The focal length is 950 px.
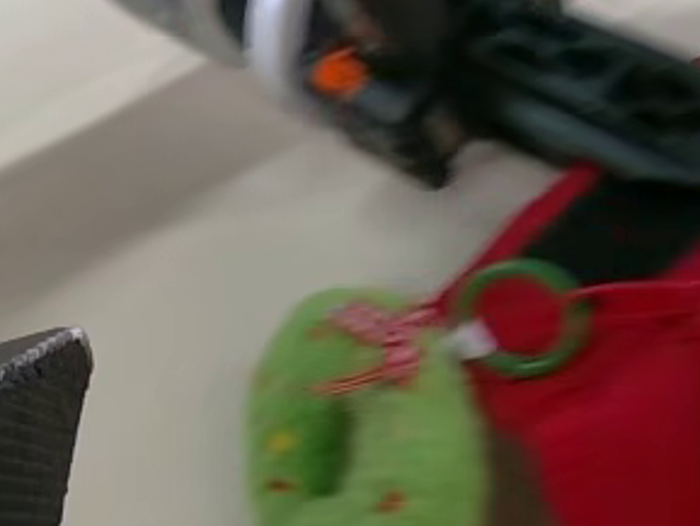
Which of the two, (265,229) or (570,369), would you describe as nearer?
(570,369)

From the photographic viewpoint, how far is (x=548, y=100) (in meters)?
0.19

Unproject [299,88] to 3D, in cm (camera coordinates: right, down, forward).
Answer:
(-1.3, -4.1, 22.7)

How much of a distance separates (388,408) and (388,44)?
83mm

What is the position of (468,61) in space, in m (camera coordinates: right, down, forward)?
(0.025, -0.043, 0.204)

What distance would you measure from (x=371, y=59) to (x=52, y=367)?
0.14 m

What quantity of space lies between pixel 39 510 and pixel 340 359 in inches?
4.30

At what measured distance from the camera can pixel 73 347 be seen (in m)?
0.10

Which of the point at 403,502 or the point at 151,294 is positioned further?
the point at 151,294

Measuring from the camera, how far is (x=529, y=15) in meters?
0.20

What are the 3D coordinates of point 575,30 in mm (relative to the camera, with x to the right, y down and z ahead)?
(45, -47, 195)

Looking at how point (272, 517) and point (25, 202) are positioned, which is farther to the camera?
point (25, 202)

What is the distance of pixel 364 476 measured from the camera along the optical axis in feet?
0.58

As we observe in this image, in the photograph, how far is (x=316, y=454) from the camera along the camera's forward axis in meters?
0.19

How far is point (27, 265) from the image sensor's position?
283mm

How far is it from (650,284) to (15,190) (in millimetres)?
220

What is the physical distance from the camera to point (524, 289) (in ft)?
0.58

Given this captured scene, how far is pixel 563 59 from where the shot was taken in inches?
7.61

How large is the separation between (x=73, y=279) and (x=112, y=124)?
0.07m

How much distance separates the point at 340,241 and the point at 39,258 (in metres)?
0.10

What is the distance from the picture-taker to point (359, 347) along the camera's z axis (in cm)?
18.8
